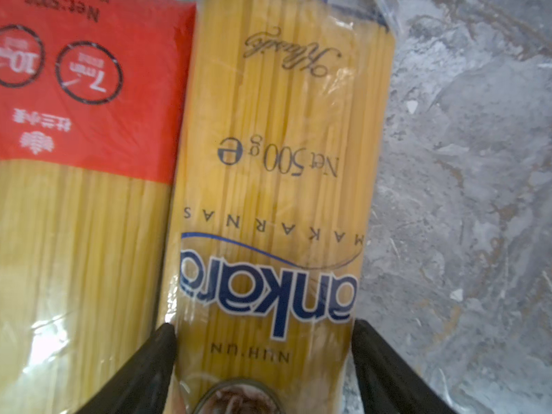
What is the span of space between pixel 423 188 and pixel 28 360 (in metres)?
0.173

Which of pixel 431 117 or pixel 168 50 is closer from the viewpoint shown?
pixel 168 50

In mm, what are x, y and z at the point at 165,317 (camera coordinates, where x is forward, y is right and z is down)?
(83, -41, 38)

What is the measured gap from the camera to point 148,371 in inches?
2.76

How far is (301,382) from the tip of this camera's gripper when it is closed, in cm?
2.2

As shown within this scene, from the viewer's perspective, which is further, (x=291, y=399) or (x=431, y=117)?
(x=431, y=117)

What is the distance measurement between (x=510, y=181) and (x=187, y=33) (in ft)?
0.525

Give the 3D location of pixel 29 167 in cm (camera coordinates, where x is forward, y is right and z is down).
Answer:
(7.4, -8.6, -1.3)

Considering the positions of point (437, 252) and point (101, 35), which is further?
point (437, 252)

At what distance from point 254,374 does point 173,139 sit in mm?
90

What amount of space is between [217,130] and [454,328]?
0.136 m

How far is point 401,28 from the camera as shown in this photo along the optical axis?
0.370 feet

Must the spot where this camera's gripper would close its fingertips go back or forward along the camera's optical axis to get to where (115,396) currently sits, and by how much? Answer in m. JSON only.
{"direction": "back", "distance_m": 0.035}

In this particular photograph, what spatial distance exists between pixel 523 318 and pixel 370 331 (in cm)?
8.6

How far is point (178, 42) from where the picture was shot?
9.2 cm

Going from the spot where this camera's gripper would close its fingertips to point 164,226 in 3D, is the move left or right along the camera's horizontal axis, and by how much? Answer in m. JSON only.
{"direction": "left", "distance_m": 0.041}

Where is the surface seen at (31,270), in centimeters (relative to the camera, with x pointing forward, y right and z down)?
(7.6, -8.7, 2.1)

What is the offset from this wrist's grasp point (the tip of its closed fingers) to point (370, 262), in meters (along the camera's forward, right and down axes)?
(0.018, 0.052, -0.024)

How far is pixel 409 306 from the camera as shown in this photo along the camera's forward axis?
114 millimetres

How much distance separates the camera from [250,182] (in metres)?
0.082

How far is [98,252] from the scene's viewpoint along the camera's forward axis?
0.082 m

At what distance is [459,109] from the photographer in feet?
0.376

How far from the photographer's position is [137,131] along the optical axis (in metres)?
0.085

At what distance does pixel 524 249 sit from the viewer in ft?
0.384
